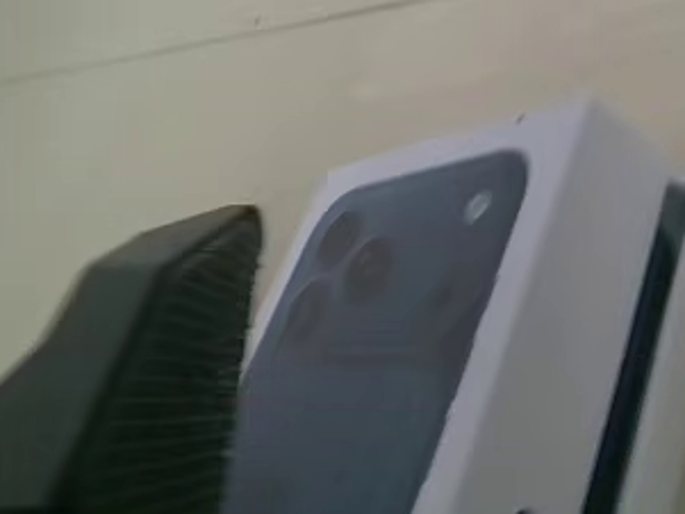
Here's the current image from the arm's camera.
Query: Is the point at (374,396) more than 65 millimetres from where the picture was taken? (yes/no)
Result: yes
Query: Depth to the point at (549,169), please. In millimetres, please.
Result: roughly 154 millimetres
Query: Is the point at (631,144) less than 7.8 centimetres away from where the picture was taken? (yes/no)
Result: no
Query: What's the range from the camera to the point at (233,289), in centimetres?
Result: roughly 9.4 centimetres
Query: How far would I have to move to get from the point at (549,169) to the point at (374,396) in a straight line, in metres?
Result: roughly 0.049 metres
